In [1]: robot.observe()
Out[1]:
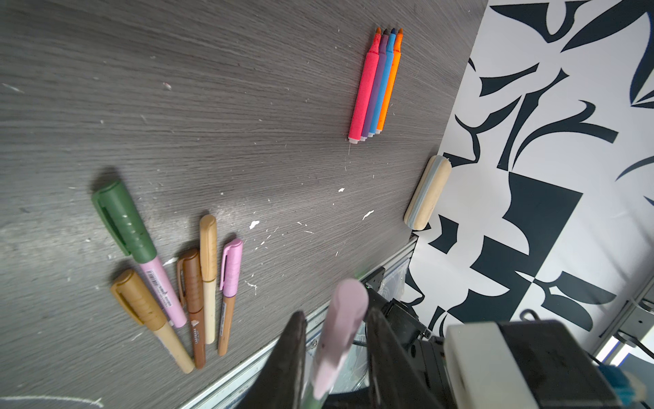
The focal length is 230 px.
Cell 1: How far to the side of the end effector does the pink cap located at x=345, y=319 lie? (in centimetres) About 0.4 cm to the right.
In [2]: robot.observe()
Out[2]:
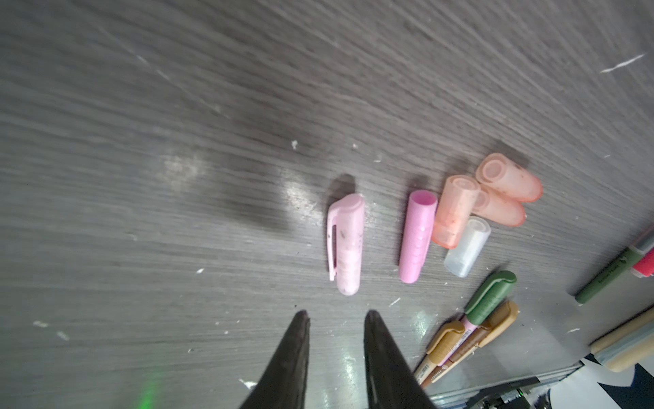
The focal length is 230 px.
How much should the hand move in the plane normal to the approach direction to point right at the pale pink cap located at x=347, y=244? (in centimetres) You'd go 0.7 cm to the right and 2.0 cm up.
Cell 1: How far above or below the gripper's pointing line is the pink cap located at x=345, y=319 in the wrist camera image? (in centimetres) Moving 2.0 cm up aligns it.
